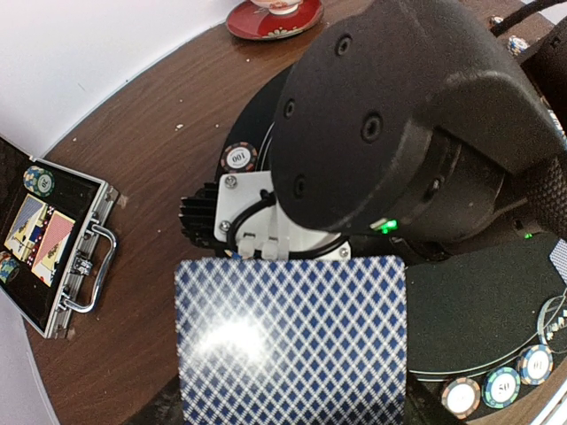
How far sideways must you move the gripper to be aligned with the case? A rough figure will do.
Left 32 centimetres.

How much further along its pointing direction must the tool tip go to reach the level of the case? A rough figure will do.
Approx. 20 centimetres.

